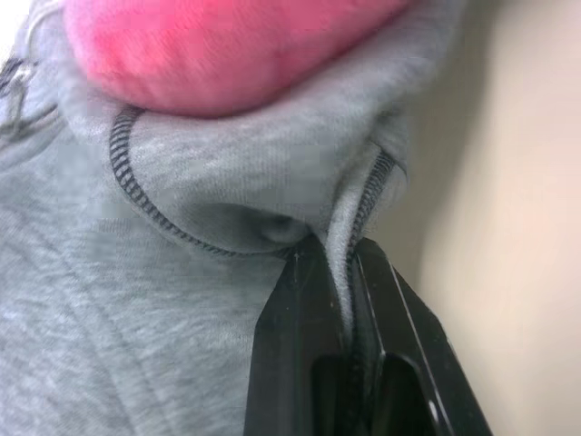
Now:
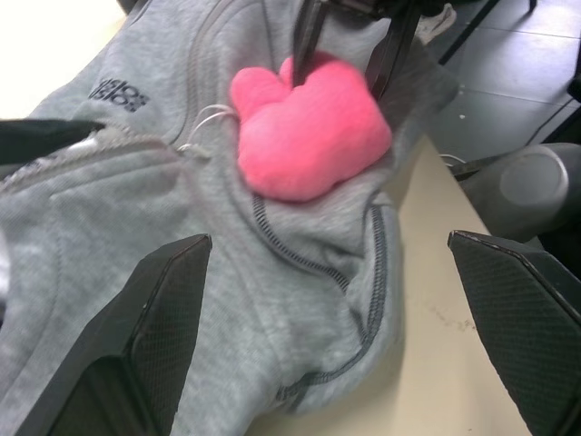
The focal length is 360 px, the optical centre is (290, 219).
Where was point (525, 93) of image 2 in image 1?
out of view
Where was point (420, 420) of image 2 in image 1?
out of view
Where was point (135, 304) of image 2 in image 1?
on the gripper
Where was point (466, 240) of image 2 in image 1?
on the gripper
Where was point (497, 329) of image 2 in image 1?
on the gripper
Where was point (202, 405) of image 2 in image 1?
out of view
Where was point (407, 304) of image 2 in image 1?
out of view
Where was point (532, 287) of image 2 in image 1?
on the gripper
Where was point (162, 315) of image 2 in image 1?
on the gripper
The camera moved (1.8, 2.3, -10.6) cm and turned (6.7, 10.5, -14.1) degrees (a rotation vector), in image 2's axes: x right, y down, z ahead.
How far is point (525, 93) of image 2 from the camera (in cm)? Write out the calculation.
Match in image 1: out of view, so can't triangulate
Depth: about 106.2 cm
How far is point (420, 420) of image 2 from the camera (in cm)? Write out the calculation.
Match in image 1: out of view, so can't triangulate
Depth: about 14.8 cm
